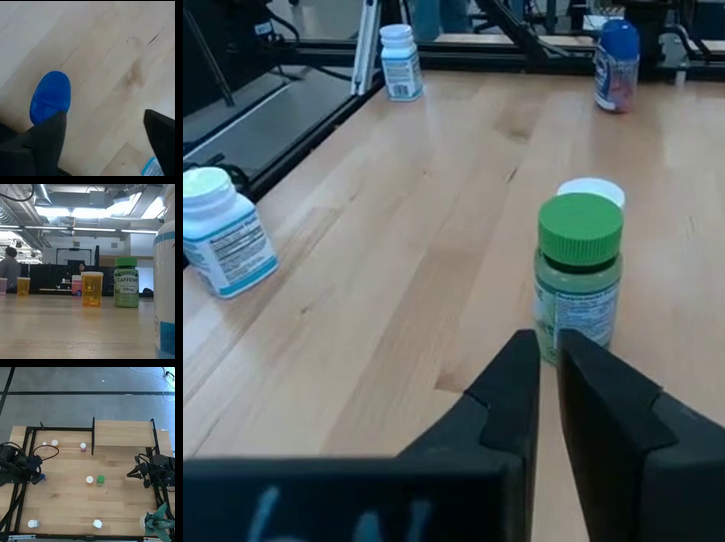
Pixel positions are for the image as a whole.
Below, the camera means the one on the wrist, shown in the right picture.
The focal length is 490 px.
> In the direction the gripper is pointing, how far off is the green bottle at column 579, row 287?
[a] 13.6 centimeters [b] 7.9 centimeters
a
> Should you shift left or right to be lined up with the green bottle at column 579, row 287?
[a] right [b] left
a
